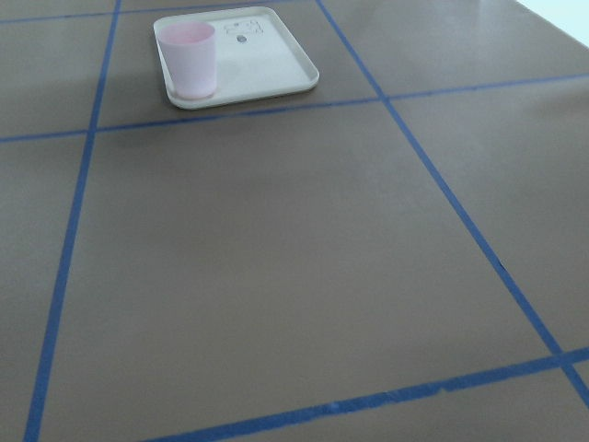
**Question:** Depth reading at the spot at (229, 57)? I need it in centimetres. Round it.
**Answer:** I'd say 69cm.

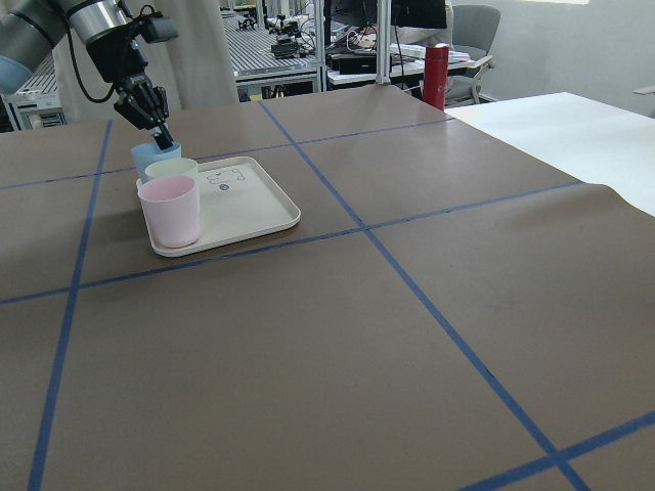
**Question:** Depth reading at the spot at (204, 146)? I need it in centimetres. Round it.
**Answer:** I'd say 103cm.

